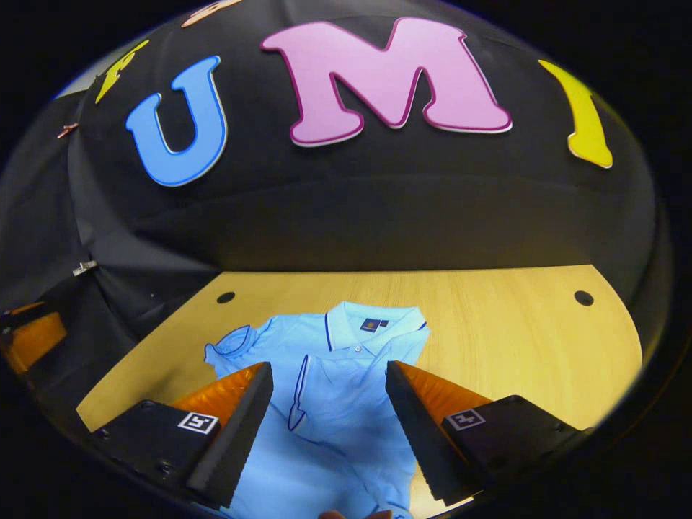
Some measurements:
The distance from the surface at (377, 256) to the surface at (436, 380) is 16 inches.
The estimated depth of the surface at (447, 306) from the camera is 15 inches.
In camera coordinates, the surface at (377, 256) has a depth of 20 inches.
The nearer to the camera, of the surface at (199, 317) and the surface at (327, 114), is the surface at (327, 114).
